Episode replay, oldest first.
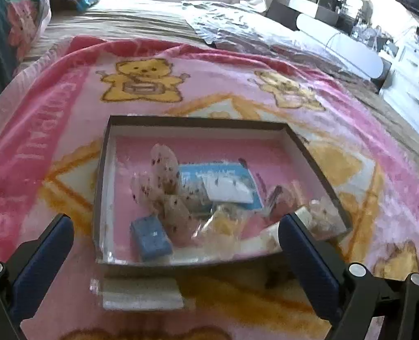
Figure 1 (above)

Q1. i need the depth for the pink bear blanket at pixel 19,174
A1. 27.2 cm.

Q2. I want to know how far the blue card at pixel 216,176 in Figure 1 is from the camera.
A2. 31.9 cm.

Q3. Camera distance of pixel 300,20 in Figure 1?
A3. 207.8 cm.

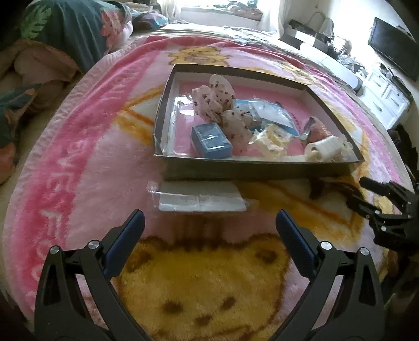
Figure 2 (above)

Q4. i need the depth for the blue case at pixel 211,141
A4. 15.4 cm.

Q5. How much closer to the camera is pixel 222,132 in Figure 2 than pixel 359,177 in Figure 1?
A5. 26.8 cm.

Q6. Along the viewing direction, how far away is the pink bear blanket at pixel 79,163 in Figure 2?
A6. 15.5 cm.

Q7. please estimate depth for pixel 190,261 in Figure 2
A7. 11.3 cm.

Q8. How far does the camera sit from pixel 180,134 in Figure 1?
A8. 38.9 cm.

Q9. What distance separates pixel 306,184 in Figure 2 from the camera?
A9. 17.3 cm.

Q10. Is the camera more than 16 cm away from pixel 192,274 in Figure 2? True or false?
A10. False.

